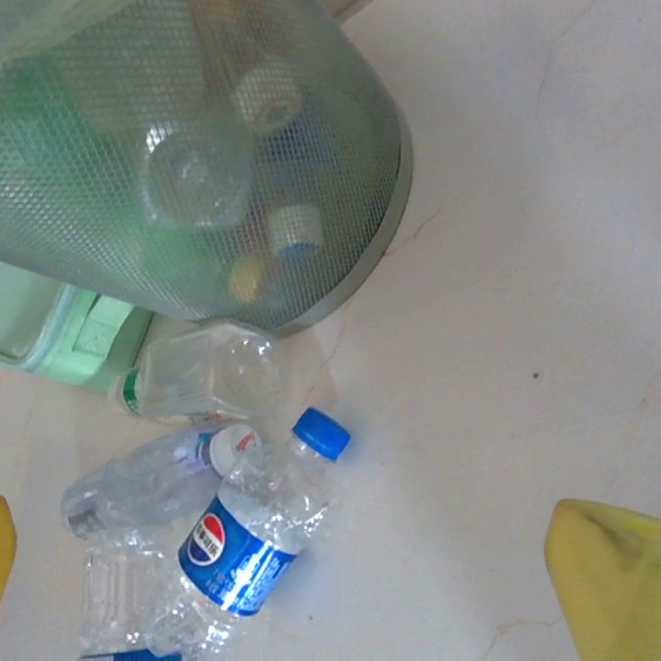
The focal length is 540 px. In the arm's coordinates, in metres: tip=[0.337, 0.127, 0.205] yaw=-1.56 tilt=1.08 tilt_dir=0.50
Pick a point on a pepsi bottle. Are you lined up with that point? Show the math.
Pepsi bottle: at (256, 537)
Where the gripper would land if lowered straight down: (577, 555)
Offset right in the image ~ -0.140 m
Offset up in the image ~ 0.010 m
Image right, in the arm's axes = (cos(yaw), sin(yaw)) = (cos(-1.56), sin(-1.56)) = (0.011, -1.000)
Image up, in the arm's axes = (-sin(yaw), cos(yaw)) = (1.000, 0.011)
Move = offset right * image right + offset up * image up = -0.140 * (0.011, -1.000) + 0.010 * (1.000, 0.011) = (0.008, 0.140) m
Target = tip + move = (0.337, 0.127) + (0.008, 0.140) = (0.345, 0.267) m
Length of the move = sqrt(0.008**2 + 0.140**2) = 0.140 m
Lined up (within 0.02 m)? 0.140 >= 0.02, so no
